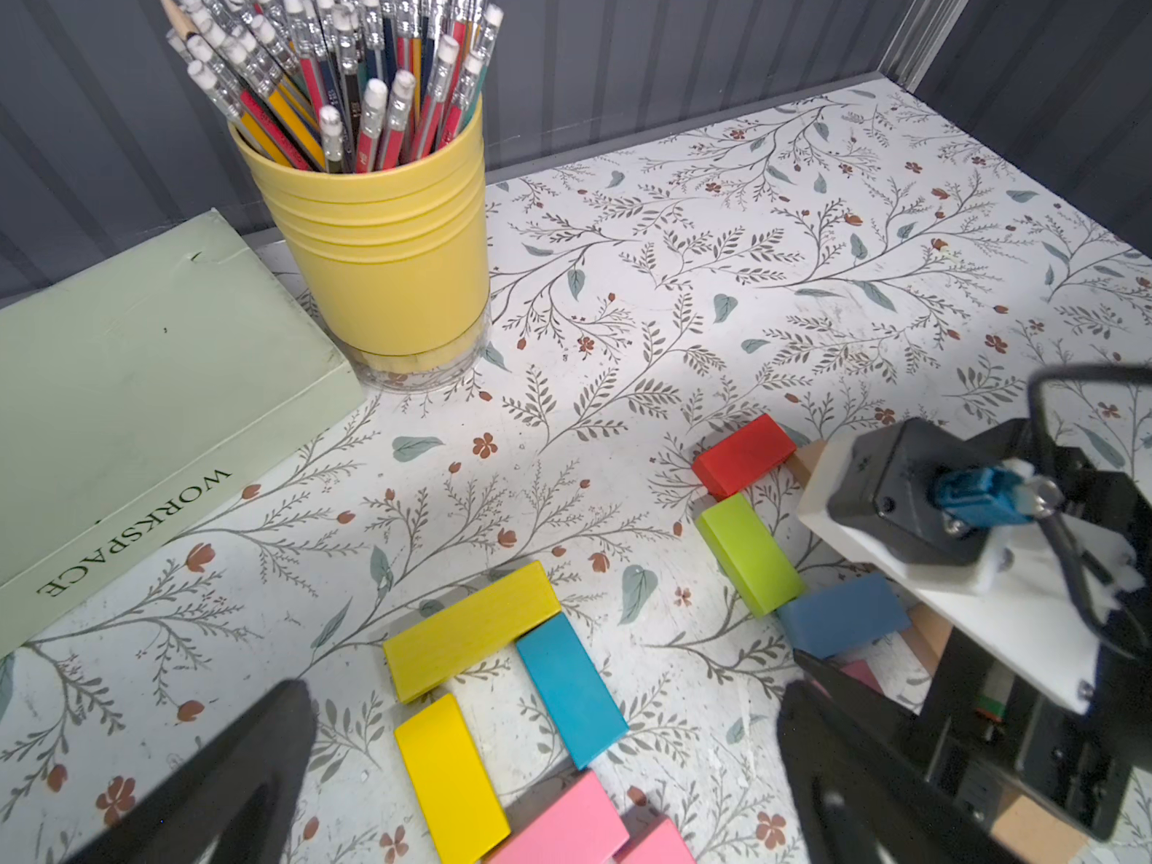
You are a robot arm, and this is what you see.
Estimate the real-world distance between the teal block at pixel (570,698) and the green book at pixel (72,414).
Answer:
308mm
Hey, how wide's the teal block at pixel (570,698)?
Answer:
30mm
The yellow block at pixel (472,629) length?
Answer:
90mm
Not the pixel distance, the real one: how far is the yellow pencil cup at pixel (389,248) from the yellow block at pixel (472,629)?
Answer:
182mm
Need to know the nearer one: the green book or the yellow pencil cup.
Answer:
the yellow pencil cup
